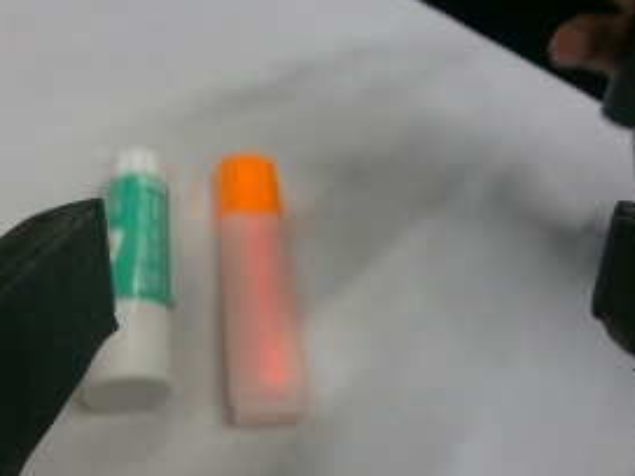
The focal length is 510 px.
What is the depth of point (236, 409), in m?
0.161
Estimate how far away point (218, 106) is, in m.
0.275
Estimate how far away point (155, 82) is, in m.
0.276
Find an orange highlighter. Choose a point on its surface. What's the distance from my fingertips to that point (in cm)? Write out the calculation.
Where the fingertips would meet: at (348, 234), depth ≈ 11.4 cm
Orange highlighter: at (267, 362), depth ≈ 16.5 cm
Forward = object depth - fingertip depth = 16.5 - 11.4 = 5.1 cm
Right of the fingertips ≈ -2.2 cm
Down from the fingertips ≈ 4.5 cm
Straight-line distance = sqrt(forward^2 + right^2 + down^2) = sqrt(5.1^2 + (-2.2)^2 + 4.5^2) = 7.1 cm
